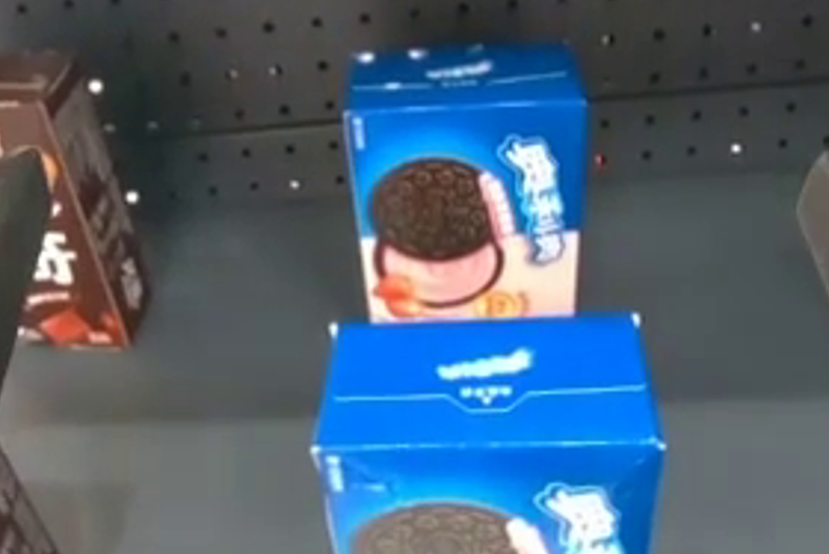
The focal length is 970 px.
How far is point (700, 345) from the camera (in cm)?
46.1
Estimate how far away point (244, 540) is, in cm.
40.9
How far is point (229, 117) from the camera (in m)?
0.559
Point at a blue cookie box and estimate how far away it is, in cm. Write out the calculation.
Pixel: (489, 416)
Edge pixels: (327, 494), (655, 494)
Size in the image = 655 - 327 = 328 px
Real size ~ 9.1 cm
Depth = focal length * real size / size in the image = 970 * 9.1 / 328 = 26.9 cm
